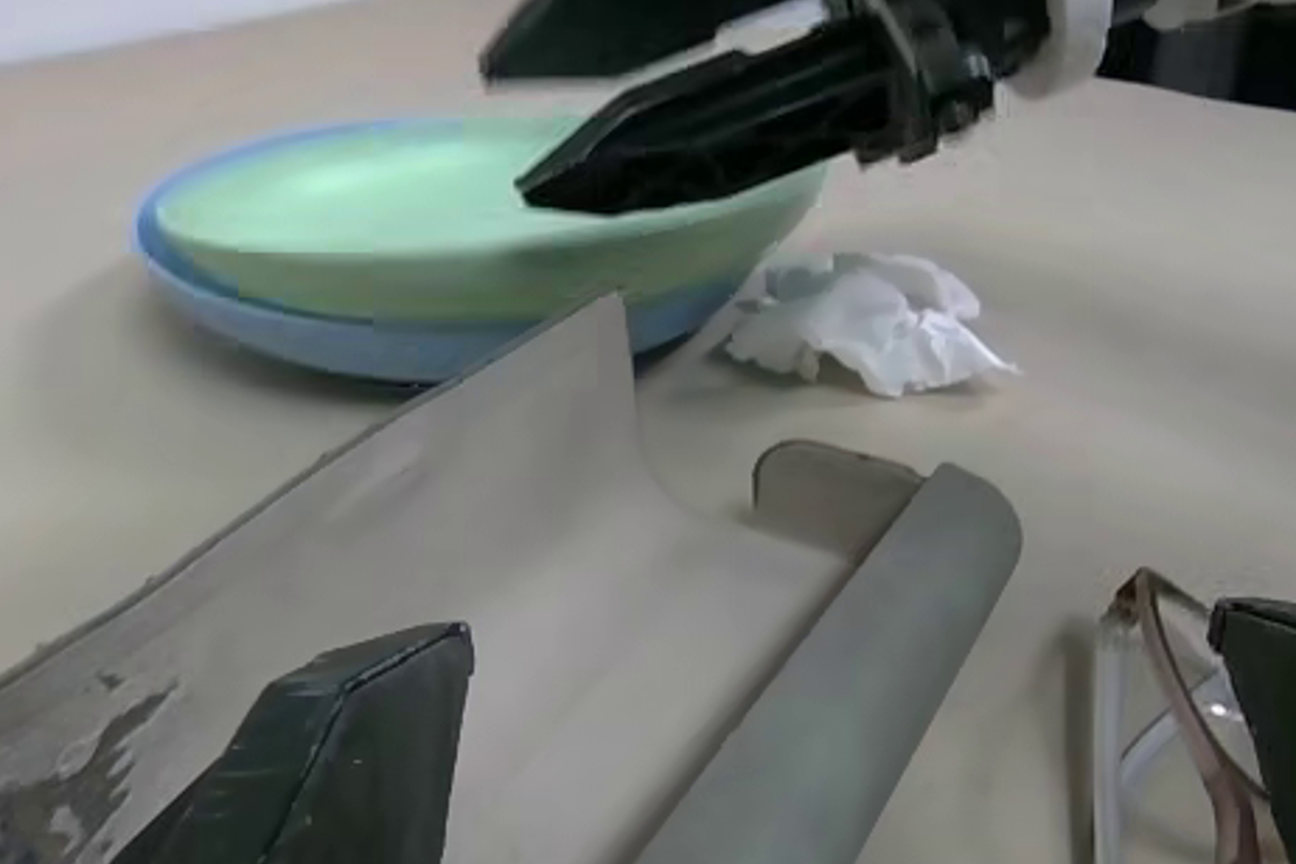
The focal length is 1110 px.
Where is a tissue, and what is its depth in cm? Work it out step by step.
Location: (879, 312)
Opposite edges: (743, 319), (970, 330)
Apparent size = √((970 - 743)² + (330 - 319)²) = 227 px
Physical size ≈ 6.2 cm
Distance from the camera = focal length · physical size / apparent size = 1110 · 6.2 / 227 = 30.3 cm
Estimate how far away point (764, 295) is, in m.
0.338
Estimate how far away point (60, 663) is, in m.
0.125
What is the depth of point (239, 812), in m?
0.065
